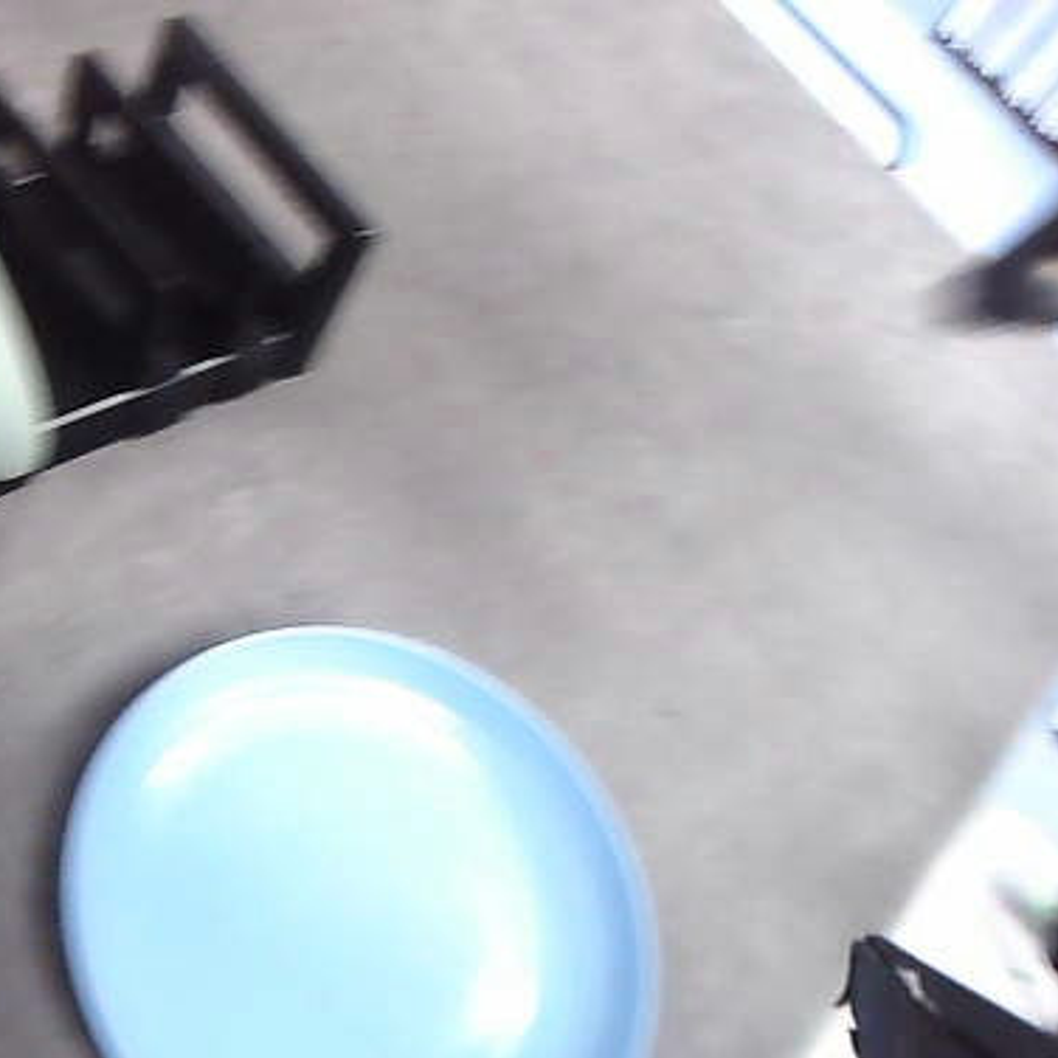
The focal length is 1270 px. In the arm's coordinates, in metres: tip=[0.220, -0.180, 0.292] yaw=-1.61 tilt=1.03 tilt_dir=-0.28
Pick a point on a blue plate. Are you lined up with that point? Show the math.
Blue plate: at (361, 941)
Spot straight below the gripper: below the picture
Offset right in the picture ≈ 0.084 m
Offset up in the picture ≈ 0.128 m
Picture right, in the arm's axes = (cos(yaw), sin(yaw)) = (cos(-1.61), sin(-1.61)) = (-0.039, -0.999)
Picture up, in the arm's axes = (-sin(yaw), cos(yaw)) = (0.999, -0.039)
Move = offset right × picture right + offset up × picture up = 0.084 × (-0.039, -0.999) + 0.128 × (0.999, -0.039) = (0.125, -0.089) m
Target = tip + move = (0.220, -0.180) + (0.125, -0.089) = (0.345, -0.269) m
Length of the move = √(0.125² + (-0.089)²) = 0.153 m
Lined up (within 0.02 m)? 0.153 ≥ 0.02, so no
